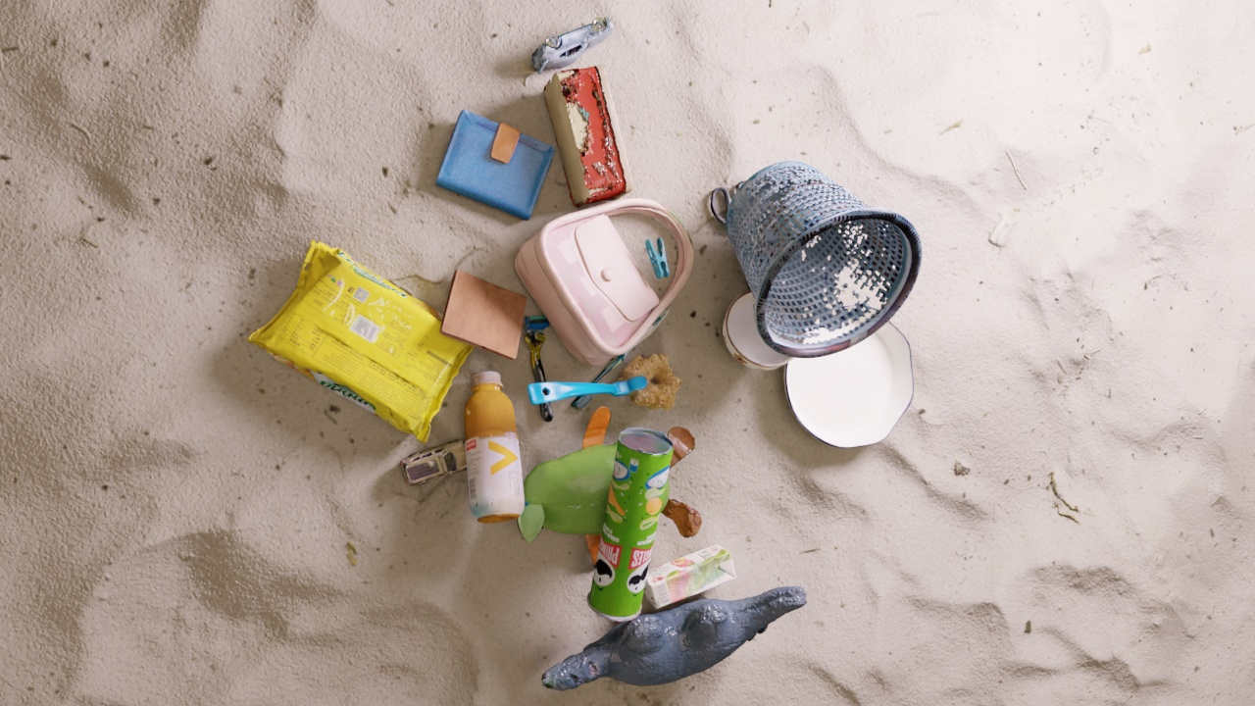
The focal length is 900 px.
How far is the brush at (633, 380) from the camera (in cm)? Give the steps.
Opposite edges: (529, 384), (679, 389)
True size across the view ≈ 19.2 cm
Size in pixels = √((679 - 529)² + (389 - 384)²) = 150 px
Distance from the camera = focal length · true size / size in pixels = 900 · 19.2 / 150 = 115.2 cm
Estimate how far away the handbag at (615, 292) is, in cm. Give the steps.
Opposite edges: (544, 315), (679, 221)
True size across the view ≈ 22.0 cm
Size in pixels = √((679 - 544)² + (315 - 221)²) = 165 px
Distance from the camera = focal length · true size / size in pixels = 900 · 22.0 / 165 = 120.0 cm
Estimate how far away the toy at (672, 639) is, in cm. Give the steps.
Opposite edges: (542, 674), (806, 602)
True size across the view ≈ 36.1 cm
Size in pixels = √((806 - 542)² + (674 - 602)²) = 274 px
Distance from the camera = focal length · true size / size in pixels = 900 · 36.1 / 274 = 118.6 cm
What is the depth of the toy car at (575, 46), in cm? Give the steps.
Opposite edges: (531, 62), (612, 29)
True size across the view ≈ 11.6 cm
Size in pixels = √((612 - 531)² + (62 - 29)²) = 87 px
Distance from the camera = focal length · true size / size in pixels = 900 · 11.6 / 87 = 120.0 cm
